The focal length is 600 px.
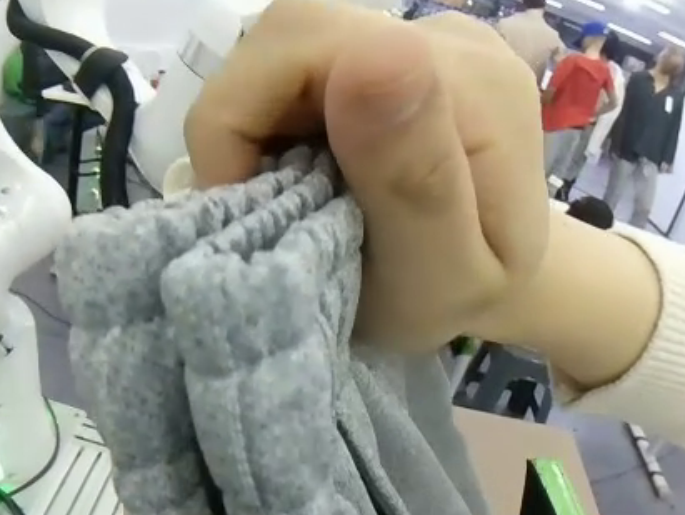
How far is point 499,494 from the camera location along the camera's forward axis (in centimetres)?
73.0

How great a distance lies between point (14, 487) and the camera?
27.19 inches

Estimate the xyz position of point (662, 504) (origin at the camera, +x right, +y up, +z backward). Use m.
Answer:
(1.251, -0.945, -1.994)

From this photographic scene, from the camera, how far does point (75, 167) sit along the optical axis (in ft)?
8.877

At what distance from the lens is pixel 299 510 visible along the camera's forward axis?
0.270 ft

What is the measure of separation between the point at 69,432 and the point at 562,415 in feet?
7.029

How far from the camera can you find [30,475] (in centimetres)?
71.8

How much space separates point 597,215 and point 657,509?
3.832 ft

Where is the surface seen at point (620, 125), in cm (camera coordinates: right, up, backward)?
(200.3, 98.7, -401.9)

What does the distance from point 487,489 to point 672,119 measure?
4.132 metres

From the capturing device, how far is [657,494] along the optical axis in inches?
80.53

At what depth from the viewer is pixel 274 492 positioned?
0.081m

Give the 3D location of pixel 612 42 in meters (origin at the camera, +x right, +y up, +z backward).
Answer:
(1.769, 1.460, -3.586)

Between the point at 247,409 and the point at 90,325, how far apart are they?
0.025m

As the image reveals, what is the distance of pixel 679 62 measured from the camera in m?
3.794

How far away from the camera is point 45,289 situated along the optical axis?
232.9 cm
